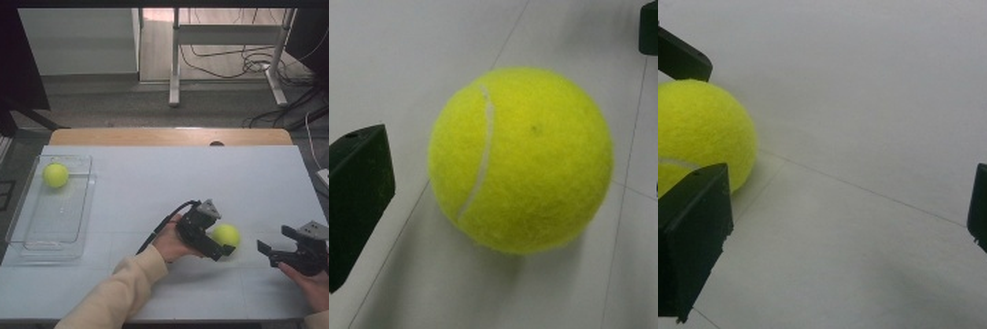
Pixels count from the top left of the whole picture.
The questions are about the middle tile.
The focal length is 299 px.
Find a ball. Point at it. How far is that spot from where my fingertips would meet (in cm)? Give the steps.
Where the fingertips would meet: pixel (520, 151), depth: about 10.8 cm
Ball: pixel (521, 159), depth: about 7.9 cm
Ahead = object depth - fingertip depth = 7.9 - 10.8 = -2.9 cm
Right of the fingertips: about -0.1 cm
Down from the fingertips: about 0.3 cm
Total distance = sqrt(ahead^2 + right^2 + down^2) = sqrt((-2.9)^2 + (-0.1)^2 + 0.3^2) = 2.9 cm
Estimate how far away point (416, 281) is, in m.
0.115
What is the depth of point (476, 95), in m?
0.090
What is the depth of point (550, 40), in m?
0.197
